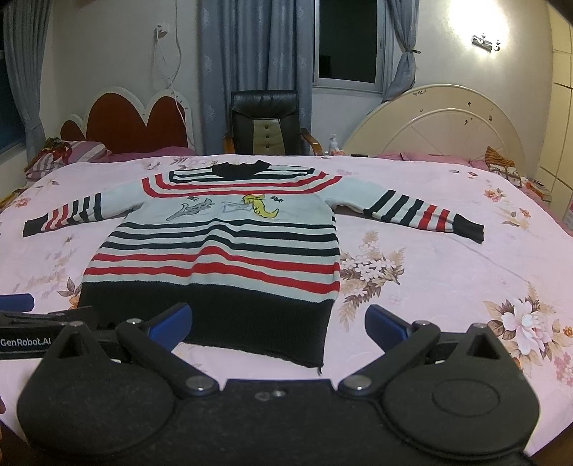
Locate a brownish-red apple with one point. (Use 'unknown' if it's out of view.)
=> unknown
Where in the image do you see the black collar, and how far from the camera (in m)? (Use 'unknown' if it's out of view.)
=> column 244, row 169, 0.66 meters
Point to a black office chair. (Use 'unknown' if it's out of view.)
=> column 265, row 122
